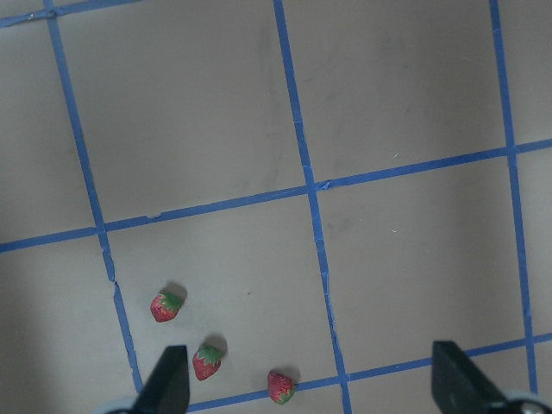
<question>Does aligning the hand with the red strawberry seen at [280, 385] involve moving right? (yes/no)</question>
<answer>no</answer>
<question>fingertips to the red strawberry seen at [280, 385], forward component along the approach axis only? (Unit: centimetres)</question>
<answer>28.3 cm</answer>
